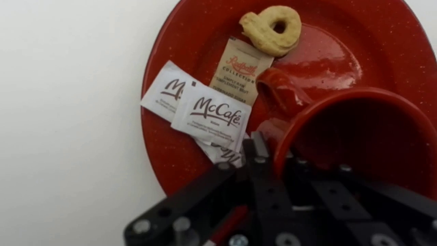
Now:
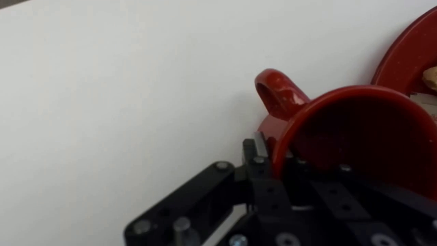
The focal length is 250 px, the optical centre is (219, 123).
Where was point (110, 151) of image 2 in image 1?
out of view
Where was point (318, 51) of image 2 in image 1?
out of view
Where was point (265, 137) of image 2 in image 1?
on the gripper
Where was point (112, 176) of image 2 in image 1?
out of view
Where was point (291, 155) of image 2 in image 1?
on the gripper
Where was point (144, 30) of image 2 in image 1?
out of view
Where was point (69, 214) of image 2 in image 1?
out of view
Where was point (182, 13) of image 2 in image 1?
out of view
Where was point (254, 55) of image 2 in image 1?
out of view
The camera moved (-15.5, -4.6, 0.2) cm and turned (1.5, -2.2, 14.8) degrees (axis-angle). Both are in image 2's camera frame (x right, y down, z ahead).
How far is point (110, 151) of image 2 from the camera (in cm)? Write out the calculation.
Match in image 1: out of view, so can't triangulate
Depth by eye ≈ 19.8 cm
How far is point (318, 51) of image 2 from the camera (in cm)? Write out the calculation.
Match in image 1: out of view, so can't triangulate
Depth by eye ≈ 21.4 cm
